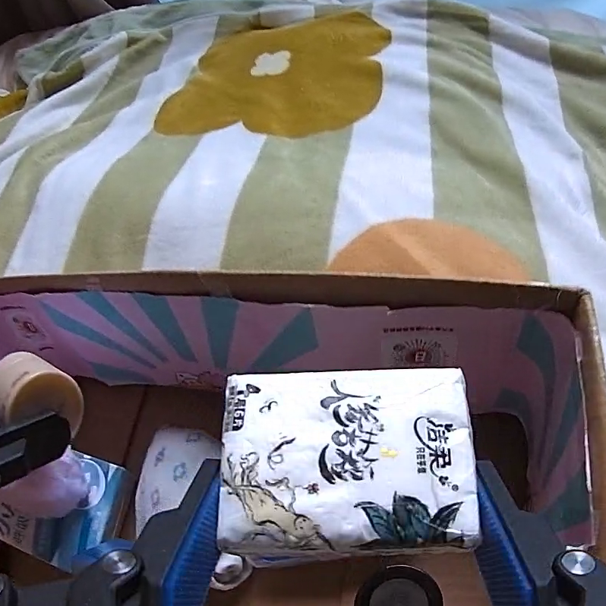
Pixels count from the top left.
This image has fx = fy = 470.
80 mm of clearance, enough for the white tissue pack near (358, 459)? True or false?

True

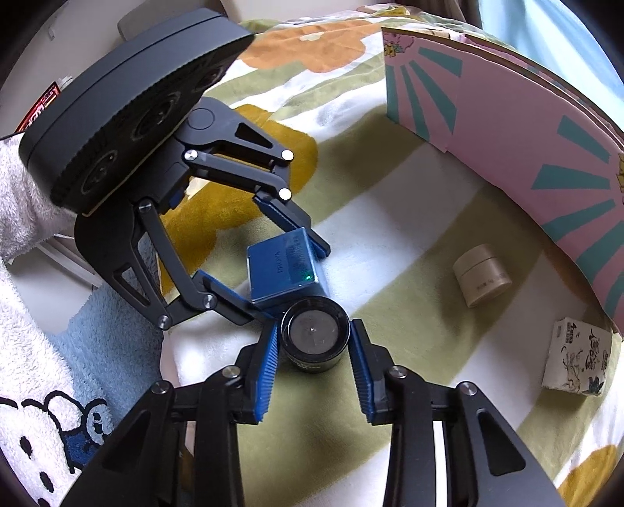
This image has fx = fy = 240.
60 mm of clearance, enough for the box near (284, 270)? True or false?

True

